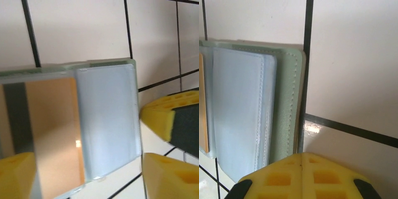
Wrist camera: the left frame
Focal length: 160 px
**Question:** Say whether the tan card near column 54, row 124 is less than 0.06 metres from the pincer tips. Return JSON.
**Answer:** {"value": true}

